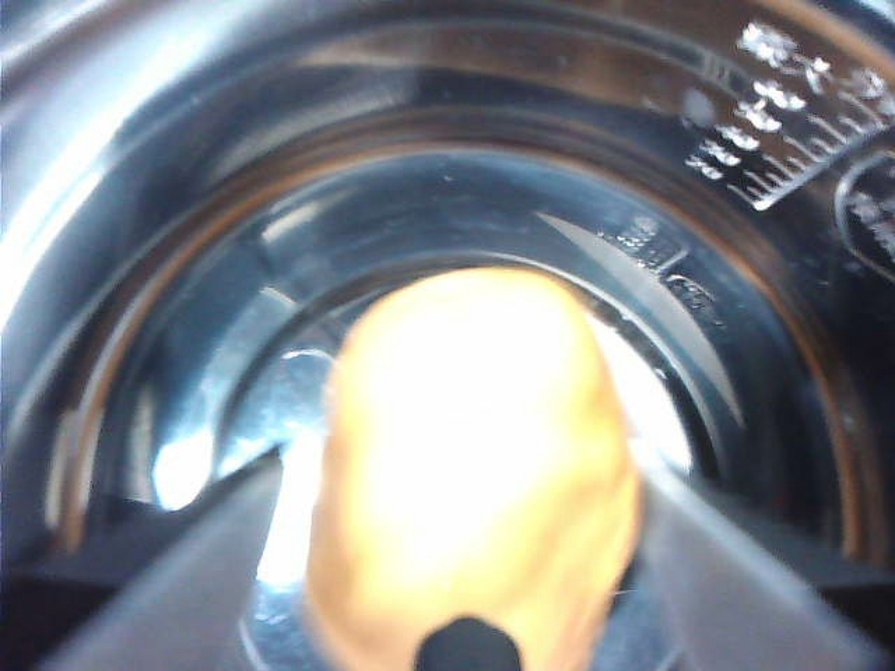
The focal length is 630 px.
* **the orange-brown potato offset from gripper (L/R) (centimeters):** right: 0.3
